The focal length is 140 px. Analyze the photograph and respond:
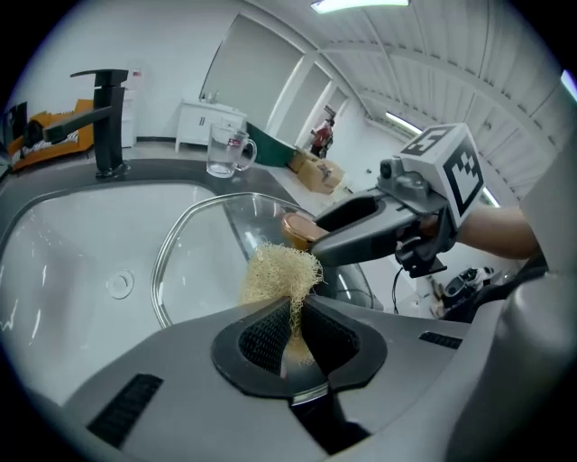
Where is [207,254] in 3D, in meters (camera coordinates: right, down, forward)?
(-0.100, 0.029, 0.144)

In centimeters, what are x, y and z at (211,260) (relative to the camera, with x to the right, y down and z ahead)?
(-9.4, 3.5, 14.2)

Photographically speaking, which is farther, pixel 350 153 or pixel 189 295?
pixel 350 153

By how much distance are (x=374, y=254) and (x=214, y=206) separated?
0.725 feet

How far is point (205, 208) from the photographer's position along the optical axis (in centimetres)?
18.1

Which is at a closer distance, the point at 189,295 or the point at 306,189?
the point at 189,295

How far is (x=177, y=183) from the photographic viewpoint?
20.3 cm

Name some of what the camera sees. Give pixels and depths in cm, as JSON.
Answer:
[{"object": "pale loofah scrubber", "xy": [277, 273], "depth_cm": 11.2}]

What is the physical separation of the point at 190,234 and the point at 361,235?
0.187m

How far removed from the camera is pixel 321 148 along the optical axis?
355.2 centimetres

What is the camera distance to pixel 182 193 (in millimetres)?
202

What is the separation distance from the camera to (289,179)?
275.8cm

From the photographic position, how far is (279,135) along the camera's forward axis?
3.032 m

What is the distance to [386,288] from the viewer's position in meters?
0.925

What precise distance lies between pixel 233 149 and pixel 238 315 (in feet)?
0.905

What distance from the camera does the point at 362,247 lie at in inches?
4.28

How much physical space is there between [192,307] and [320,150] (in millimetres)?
4237

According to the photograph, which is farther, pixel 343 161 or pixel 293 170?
pixel 343 161
